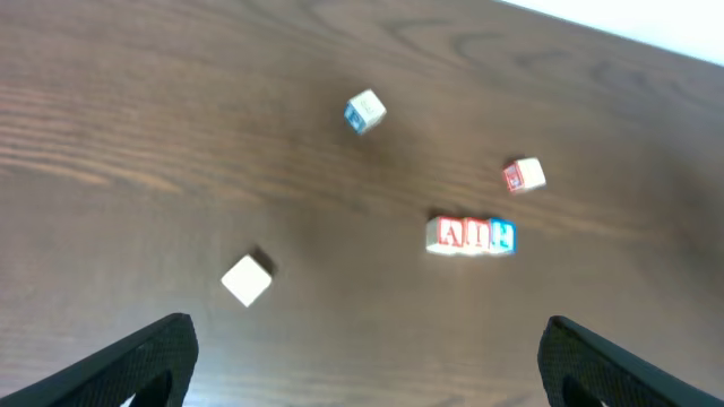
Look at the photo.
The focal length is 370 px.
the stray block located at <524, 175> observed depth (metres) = 0.426
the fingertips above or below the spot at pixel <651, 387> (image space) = above
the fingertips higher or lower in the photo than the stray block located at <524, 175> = lower
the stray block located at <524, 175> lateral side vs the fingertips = right
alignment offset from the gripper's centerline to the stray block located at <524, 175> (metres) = right: 0.185 and down: 0.086
